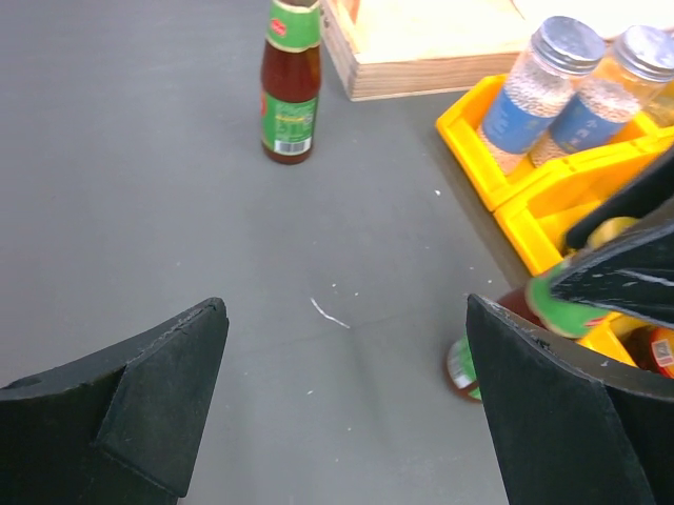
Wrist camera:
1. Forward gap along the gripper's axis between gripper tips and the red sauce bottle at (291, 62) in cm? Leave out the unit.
23.5
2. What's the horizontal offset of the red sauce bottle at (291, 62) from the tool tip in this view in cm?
left: 4.3
